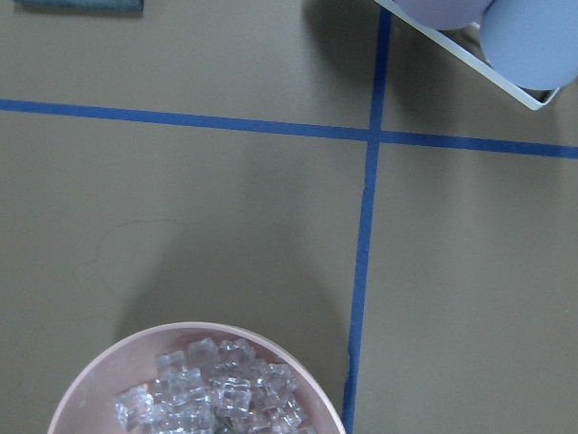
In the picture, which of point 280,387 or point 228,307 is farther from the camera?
point 228,307

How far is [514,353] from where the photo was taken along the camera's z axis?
0.350 metres

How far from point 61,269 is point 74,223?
42mm

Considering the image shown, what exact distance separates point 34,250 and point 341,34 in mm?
331

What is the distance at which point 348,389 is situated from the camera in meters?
0.360

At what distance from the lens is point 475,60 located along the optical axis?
1.170 feet

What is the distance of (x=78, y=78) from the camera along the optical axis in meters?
0.395

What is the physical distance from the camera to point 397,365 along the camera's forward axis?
35.8 centimetres

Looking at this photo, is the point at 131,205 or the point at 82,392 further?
the point at 131,205

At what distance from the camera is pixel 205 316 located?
37.4cm

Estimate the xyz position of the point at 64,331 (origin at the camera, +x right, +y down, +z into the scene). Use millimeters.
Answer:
(-196, 100, 385)

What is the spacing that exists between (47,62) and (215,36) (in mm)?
157

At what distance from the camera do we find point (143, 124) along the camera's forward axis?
387 mm

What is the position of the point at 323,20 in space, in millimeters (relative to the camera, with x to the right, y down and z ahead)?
(30, -170, 377)

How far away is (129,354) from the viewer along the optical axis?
0.306 m

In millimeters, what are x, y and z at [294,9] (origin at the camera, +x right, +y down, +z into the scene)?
(5, -182, 380)

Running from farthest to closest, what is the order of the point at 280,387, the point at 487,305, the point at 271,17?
the point at 271,17
the point at 487,305
the point at 280,387

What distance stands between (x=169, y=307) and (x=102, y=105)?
189mm

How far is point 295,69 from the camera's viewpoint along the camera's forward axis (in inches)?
14.86

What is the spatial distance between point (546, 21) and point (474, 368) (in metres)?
0.256

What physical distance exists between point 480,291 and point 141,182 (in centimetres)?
30.0

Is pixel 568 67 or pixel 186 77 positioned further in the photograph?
pixel 186 77

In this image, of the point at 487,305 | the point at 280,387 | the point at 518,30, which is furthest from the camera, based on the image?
the point at 487,305
